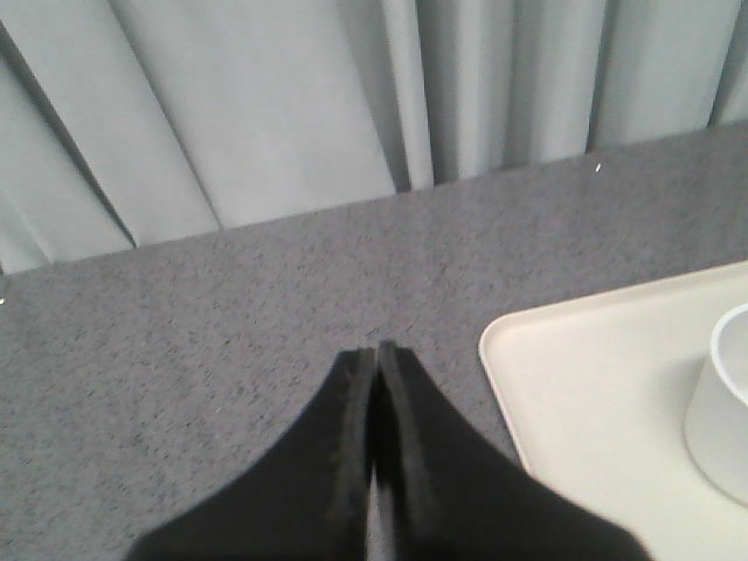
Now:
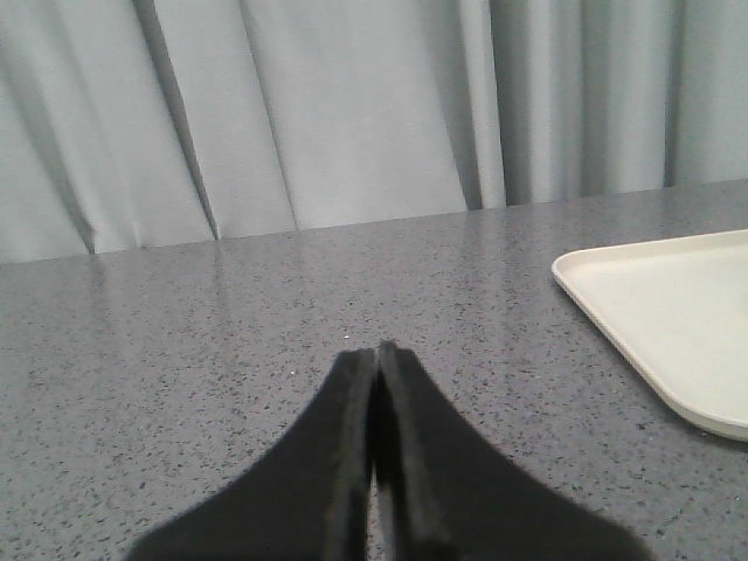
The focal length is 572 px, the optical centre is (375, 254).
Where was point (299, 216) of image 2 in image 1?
[221, 215]
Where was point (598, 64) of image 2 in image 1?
[532, 33]
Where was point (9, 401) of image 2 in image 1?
out of view
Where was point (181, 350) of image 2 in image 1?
[137, 469]
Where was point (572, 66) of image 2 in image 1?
[504, 35]
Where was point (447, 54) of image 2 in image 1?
[367, 35]
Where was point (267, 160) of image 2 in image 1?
[176, 168]
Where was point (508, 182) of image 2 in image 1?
[436, 156]
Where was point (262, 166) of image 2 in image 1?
[171, 174]
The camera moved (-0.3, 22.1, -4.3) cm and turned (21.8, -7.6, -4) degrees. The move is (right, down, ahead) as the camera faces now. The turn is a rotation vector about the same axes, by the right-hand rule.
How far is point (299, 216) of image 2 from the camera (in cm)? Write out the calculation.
Same point in image 1: (221, 215)
Lens distortion: small
With the camera's turn undone = (221, 215) rotated by (-21.8, 7.6, 4) degrees = (291, 428)
Shift in y = 428 − 216 = 212 px
Pixels from centre = 428 − 254 = 174 px
Depth = (focal length × move down − pixels from centre × move ahead) / shift = (572 × 22.1 − 174 × (-4.3)) / 212 = (12641.2 − (-748.2)) / 212 = 13389.4 / 212 = 63.2 cm
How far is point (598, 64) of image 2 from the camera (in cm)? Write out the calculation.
Same point in image 1: (532, 33)
Lens distortion: small
With the camera's turn undone = (532, 33) rotated by (-21.8, 7.6, 4) degrees = (612, 270)
Shift in y = 270 − 64 = 206 px
Pixels from centre = 270 − 254 = 16 px
Depth = (focal length × move down − pixels from centre × move ahead) / shift = (572 × 22.1 − 16 × (-4.3)) / 206 = (12641.2 − (-68.8)) / 206 = 12710 / 206 = 61.7 cm
